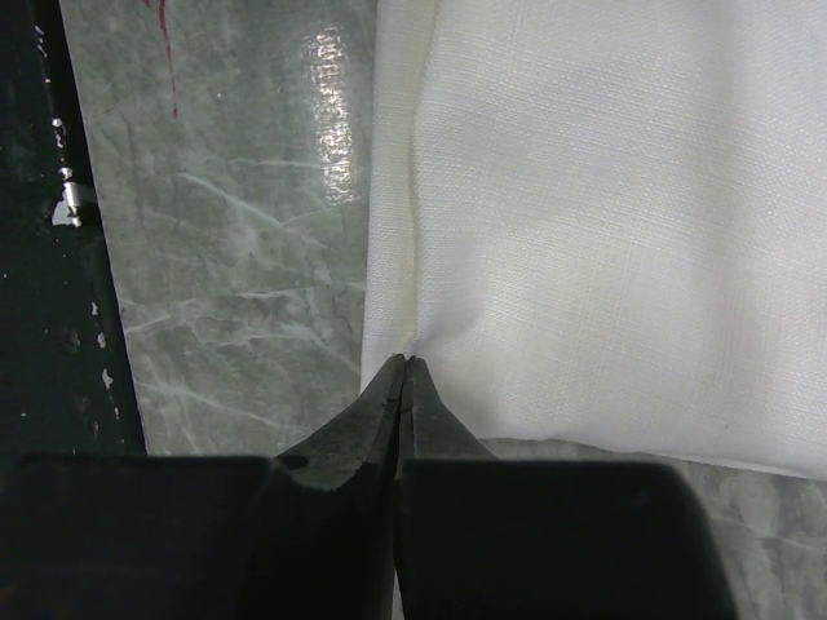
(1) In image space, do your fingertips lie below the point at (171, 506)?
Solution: No.
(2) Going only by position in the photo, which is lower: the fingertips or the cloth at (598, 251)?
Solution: In the photo, the fingertips appear lower than the cloth at (598, 251).
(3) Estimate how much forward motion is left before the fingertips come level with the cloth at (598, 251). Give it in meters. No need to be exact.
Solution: 0.03 meters ahead.
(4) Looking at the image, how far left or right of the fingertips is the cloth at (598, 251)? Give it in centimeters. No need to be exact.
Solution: It comes to 6 centimeters to the right.
